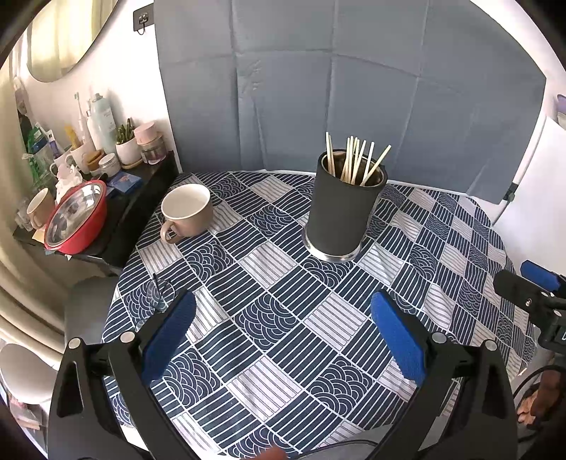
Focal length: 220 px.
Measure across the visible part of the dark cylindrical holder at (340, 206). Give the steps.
True span ≈ 9.5 cm
Opposite edges: (312, 196), (368, 219)
Span in pixels = √((368 - 312)² + (219 - 196)²) = 61 px
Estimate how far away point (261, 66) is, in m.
0.35
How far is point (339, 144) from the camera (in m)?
0.49
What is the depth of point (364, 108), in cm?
40.8
